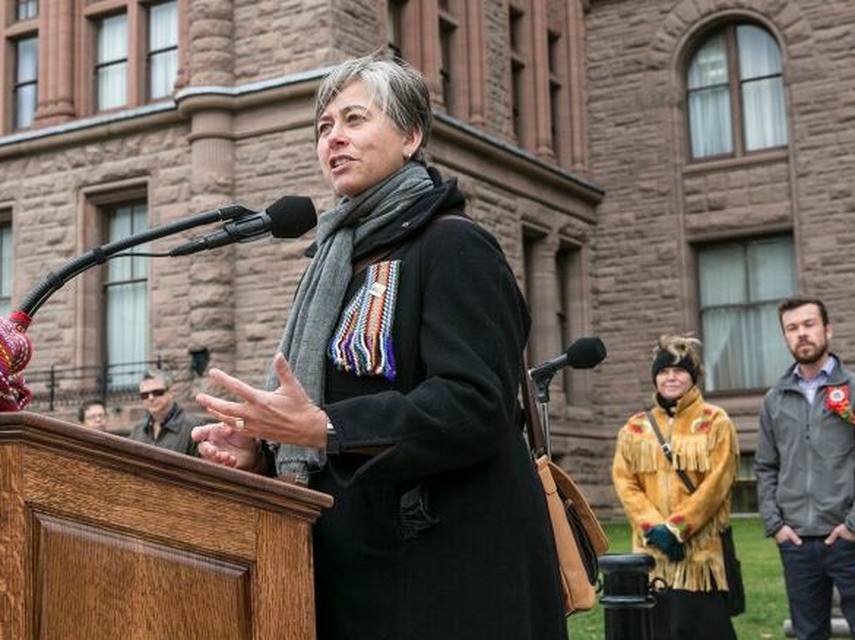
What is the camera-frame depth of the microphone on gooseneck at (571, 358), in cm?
539.1
